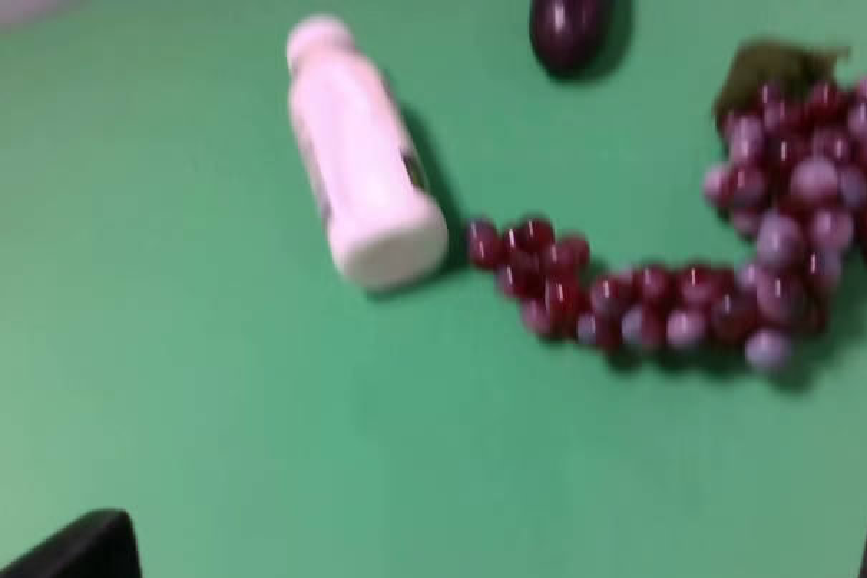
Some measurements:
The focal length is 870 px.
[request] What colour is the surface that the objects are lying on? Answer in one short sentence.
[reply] The surface is green.
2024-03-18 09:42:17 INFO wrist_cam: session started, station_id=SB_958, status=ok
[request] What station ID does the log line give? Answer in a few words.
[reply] SB_958
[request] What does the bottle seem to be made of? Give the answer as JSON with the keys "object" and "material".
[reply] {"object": "bottle", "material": "plastic"}
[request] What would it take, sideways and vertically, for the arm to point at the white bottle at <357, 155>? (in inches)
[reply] 1.9 to the left; 0.2 up
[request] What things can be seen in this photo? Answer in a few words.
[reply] A bottle, grapes, a dark rounded object, a gripper tip
